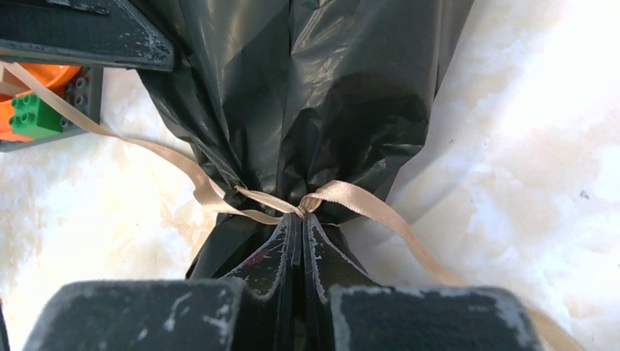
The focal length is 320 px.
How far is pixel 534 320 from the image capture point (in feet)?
0.477

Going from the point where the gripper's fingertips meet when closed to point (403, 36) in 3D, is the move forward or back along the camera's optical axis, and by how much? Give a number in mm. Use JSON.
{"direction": "back", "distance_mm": 24}

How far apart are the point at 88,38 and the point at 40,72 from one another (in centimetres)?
16.4

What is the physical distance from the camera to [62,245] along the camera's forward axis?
10.27 inches

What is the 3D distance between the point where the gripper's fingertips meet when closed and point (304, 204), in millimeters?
8

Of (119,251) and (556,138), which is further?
(119,251)

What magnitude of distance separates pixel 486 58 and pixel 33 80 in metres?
0.337

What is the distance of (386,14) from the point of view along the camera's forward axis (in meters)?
0.120

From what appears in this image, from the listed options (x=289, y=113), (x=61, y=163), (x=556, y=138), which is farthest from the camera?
(x=61, y=163)

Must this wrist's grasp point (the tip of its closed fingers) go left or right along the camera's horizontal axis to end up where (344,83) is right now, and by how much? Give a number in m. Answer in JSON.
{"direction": "right", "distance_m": 0.018}

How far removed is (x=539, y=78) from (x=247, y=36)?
148mm

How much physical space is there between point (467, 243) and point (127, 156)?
9.83 inches

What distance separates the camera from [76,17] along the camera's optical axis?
14.8cm

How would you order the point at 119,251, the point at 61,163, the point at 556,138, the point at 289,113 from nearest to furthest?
the point at 289,113 < the point at 556,138 < the point at 119,251 < the point at 61,163

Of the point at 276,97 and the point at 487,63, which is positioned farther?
the point at 487,63

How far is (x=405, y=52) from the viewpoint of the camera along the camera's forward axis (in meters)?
0.127

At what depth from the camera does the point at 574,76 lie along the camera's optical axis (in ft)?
0.514

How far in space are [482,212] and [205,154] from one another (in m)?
0.151

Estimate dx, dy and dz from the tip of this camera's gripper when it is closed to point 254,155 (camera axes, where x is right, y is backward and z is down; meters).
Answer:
(-0.025, -0.014, -0.032)

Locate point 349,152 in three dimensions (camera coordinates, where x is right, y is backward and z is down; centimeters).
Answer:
(1.8, -14.9, -1.2)

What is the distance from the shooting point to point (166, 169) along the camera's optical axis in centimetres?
23.5

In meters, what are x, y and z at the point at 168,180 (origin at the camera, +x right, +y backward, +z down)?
(-0.105, -0.233, 0.002)

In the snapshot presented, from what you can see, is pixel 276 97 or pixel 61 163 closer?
pixel 276 97

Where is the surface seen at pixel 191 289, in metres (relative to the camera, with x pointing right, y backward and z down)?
(-0.012, -0.033, 0.012)

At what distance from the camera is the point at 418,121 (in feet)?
0.476

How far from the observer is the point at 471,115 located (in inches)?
6.69

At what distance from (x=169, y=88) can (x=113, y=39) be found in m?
0.034
